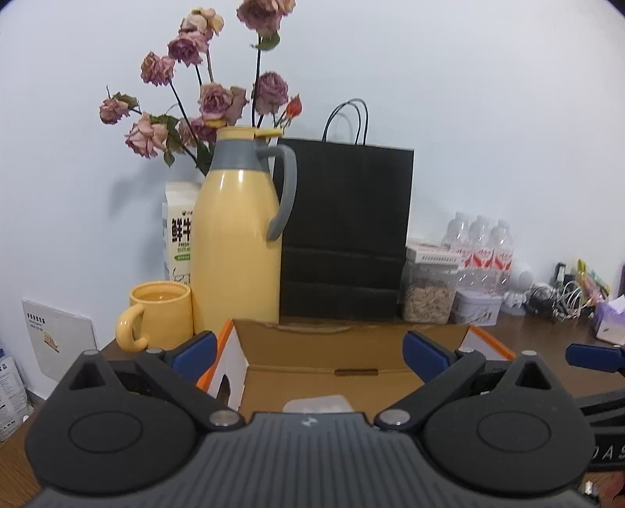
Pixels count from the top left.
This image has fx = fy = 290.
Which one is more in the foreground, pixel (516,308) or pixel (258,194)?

pixel (258,194)

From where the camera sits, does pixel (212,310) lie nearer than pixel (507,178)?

yes

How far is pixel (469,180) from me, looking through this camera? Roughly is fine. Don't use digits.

sixty centimetres

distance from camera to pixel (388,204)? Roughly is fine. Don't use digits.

fifty centimetres

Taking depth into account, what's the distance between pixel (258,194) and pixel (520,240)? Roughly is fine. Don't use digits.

sixty-eight centimetres

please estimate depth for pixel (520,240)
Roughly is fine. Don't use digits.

sixty-three centimetres

